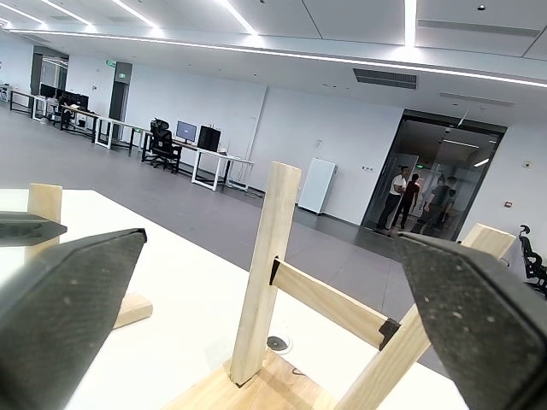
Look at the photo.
Query: So how far away from us is pixel (101, 225) in this picture? Give it in centimeters.
Result: 54.9 centimetres
Query: What's the depth to pixel (197, 269)? Give it in centimeters.
Result: 49.6 centimetres
Query: What's the length of the vector from pixel (245, 305) to pixel (101, 225)? Give it in centimeters.
Result: 45.0 centimetres
